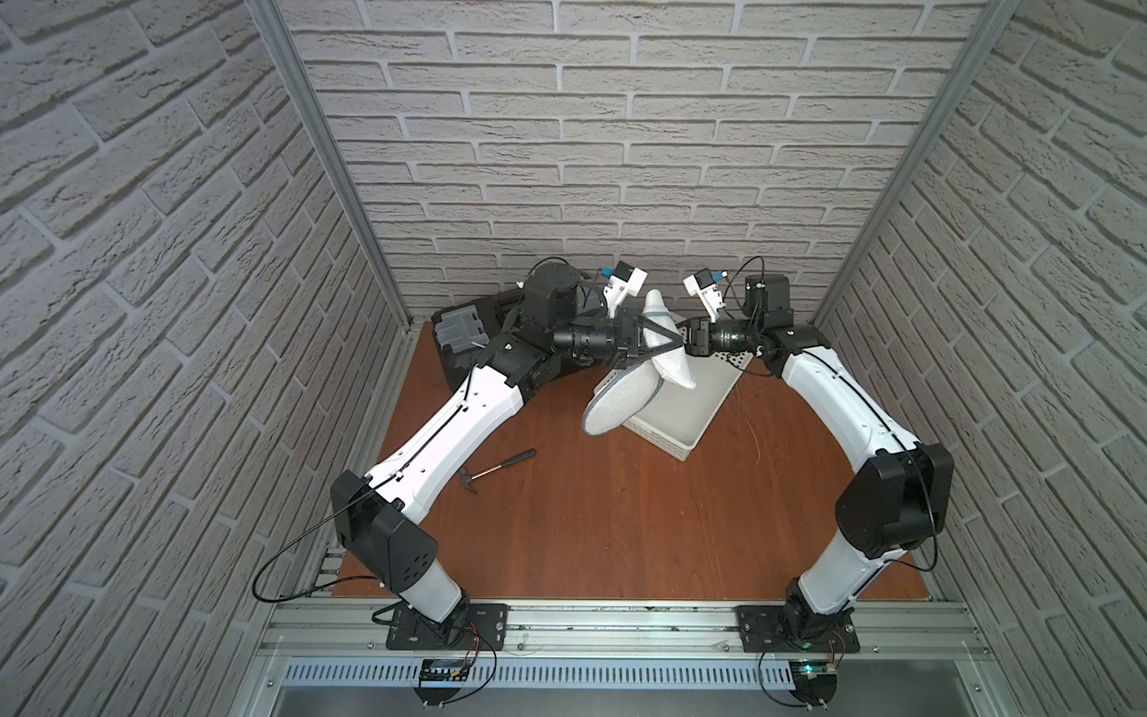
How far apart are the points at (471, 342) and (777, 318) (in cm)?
61.5
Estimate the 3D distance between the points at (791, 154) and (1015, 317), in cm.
49.5
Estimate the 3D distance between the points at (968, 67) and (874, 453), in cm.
76.0
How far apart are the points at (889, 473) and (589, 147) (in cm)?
78.1
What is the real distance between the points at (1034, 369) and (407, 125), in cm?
115.6
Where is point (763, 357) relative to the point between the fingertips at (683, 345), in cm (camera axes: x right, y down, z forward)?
12.5, 1.7, 2.9
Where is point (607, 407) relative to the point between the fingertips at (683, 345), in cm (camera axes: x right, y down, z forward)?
-10.5, 9.1, 4.2
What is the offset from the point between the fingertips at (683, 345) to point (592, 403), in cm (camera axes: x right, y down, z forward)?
-12.7, 8.4, 3.1
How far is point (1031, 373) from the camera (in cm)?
65.6
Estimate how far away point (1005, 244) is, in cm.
69.9
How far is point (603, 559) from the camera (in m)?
0.834
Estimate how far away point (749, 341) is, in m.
0.665
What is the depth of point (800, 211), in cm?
101.0
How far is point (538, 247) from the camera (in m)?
1.084
